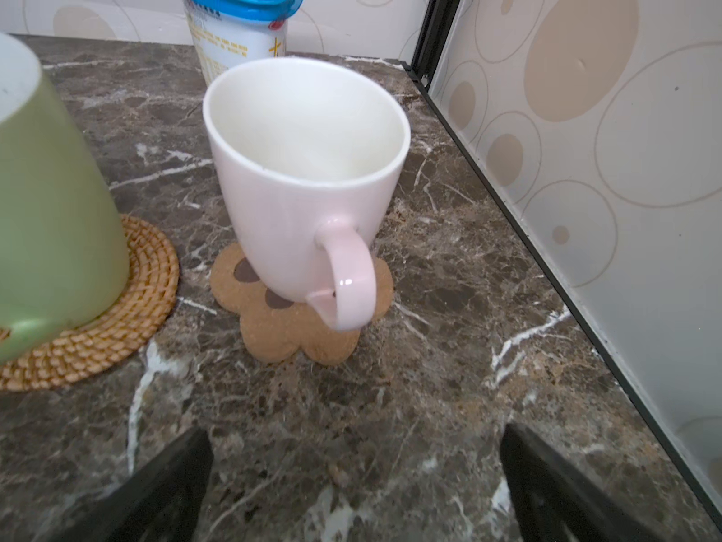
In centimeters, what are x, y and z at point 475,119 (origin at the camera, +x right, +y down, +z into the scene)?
(15.4, -19.0, 41.0)

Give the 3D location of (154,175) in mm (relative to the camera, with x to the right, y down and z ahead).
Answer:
(-159, -68, 229)

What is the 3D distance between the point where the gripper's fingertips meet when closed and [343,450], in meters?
0.073

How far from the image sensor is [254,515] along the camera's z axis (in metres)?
0.137

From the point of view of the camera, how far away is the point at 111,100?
26.6cm

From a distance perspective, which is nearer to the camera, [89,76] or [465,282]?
[465,282]

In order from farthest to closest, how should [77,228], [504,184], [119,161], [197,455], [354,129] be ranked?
[504,184], [119,161], [354,129], [77,228], [197,455]

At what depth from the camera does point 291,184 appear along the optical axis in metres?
0.098

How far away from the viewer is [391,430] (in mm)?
168

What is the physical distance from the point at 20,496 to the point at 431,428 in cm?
18.8

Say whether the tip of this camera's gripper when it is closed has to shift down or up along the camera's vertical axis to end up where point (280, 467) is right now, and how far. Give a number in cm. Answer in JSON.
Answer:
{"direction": "down", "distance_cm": 4.0}

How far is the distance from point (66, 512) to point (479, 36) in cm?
53.0

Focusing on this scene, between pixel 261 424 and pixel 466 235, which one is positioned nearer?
pixel 261 424

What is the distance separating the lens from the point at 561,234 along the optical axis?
32.2cm

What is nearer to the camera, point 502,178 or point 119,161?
point 119,161

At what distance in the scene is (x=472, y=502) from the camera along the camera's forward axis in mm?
157

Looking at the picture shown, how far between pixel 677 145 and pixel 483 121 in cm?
20.7

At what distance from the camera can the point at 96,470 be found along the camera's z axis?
0.440ft

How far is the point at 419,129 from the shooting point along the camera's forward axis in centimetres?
33.6

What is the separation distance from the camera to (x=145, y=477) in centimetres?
7.0

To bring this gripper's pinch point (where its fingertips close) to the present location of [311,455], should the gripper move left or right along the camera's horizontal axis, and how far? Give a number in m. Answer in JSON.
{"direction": "left", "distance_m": 0.024}

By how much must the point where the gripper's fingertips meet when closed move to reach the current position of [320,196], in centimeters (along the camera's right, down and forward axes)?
(-1.3, -7.4, 0.7)

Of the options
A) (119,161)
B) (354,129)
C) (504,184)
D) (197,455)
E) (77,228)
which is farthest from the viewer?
(504,184)

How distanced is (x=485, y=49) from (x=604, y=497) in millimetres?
449

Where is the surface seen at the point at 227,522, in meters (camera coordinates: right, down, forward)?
(-0.060, 0.104, 0.134)

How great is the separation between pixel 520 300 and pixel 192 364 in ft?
0.744

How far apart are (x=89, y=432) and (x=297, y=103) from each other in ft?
0.579
